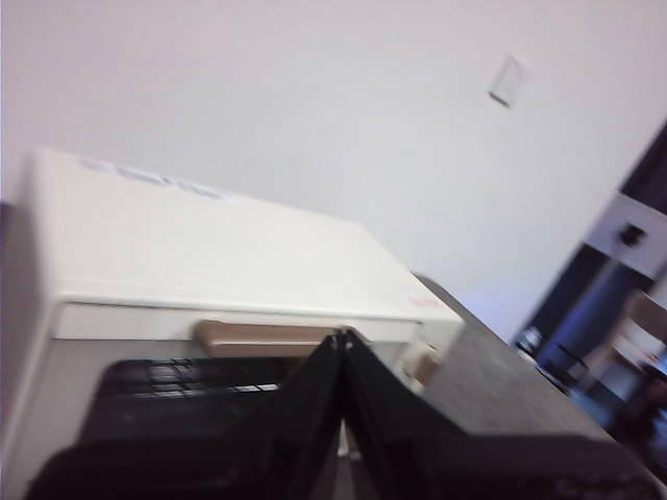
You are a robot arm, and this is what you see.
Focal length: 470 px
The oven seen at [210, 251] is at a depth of 34.5cm.
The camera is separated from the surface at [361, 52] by 79.7cm.
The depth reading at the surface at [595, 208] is 145.9cm.
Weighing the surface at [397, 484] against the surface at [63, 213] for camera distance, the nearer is the surface at [397, 484].
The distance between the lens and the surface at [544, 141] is 115.7cm.
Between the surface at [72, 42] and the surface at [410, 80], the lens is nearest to the surface at [72, 42].
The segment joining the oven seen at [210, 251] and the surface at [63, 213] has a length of 9.5cm.
